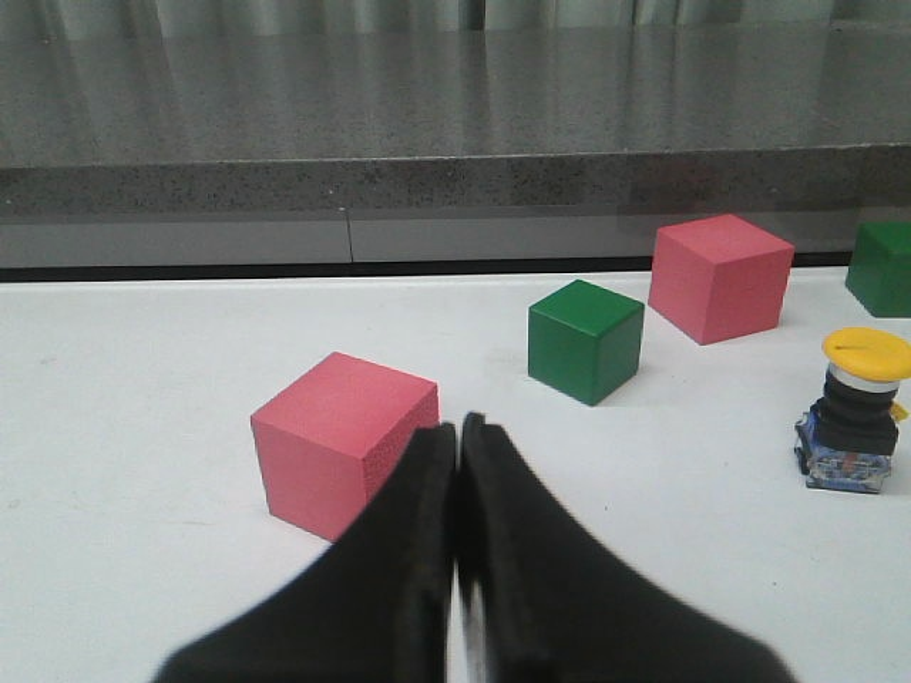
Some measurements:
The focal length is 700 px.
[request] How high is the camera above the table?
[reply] 0.251 meters
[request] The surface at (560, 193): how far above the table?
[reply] 0.067 meters
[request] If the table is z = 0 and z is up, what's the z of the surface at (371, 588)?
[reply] 0.193 meters
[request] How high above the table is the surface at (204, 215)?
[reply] 0.054 meters
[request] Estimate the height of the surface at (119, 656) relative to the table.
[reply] 0.000 meters
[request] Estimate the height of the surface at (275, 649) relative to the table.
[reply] 0.198 meters
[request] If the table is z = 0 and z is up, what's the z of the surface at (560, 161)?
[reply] 0.091 meters
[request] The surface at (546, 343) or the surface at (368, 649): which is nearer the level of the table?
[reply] The surface at (546, 343)
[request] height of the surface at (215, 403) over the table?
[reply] 0.000 meters
